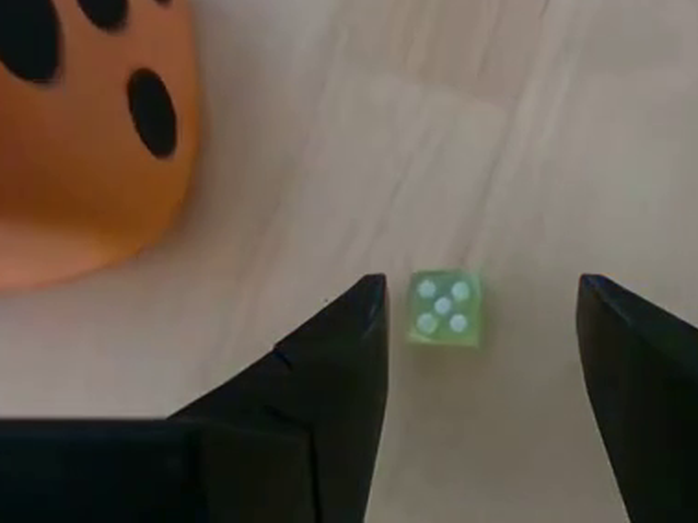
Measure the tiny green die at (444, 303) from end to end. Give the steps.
Actual span ~ 1.5 cm
Edge pixels: (443, 344), (446, 270)
Apparent span = sqrt((446 - 443)**2 + (344 - 270)**2) = 74 px
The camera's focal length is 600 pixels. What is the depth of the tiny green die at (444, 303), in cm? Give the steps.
Depth = focal length * actual span / apparent span = 600 * 1.5 / 74 = 12.2 cm
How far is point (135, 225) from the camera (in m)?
0.106
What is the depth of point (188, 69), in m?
0.130
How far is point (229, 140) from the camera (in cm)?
13.9
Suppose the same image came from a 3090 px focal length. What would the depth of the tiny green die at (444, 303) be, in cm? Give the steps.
Depth = focal length * actual span / apparent span = 3090 * 1.5 / 74 = 62.6 cm
